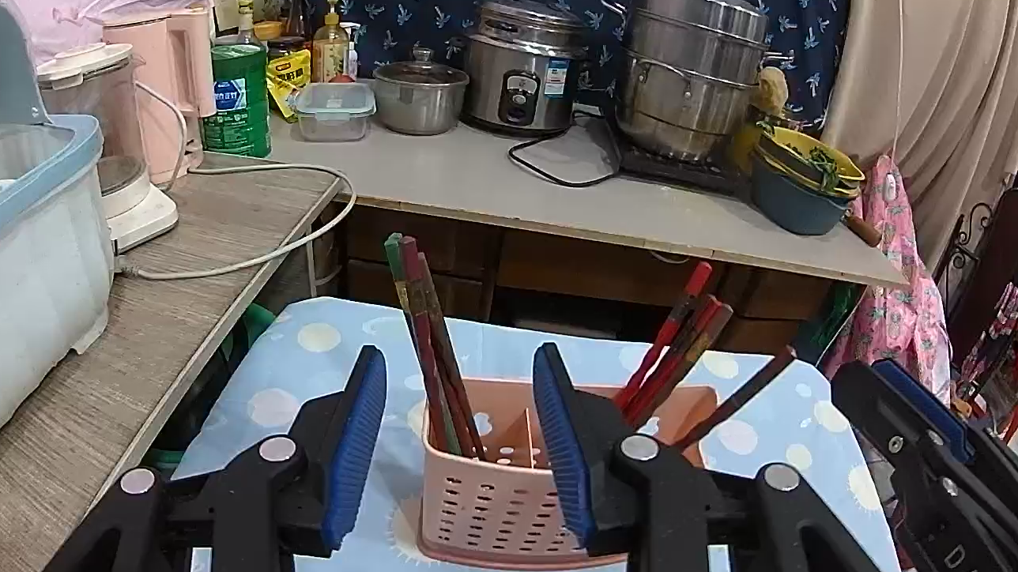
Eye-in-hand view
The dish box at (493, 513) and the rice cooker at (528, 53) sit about 796 mm from each other.
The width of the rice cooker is 226 mm.
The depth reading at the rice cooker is 865 mm.
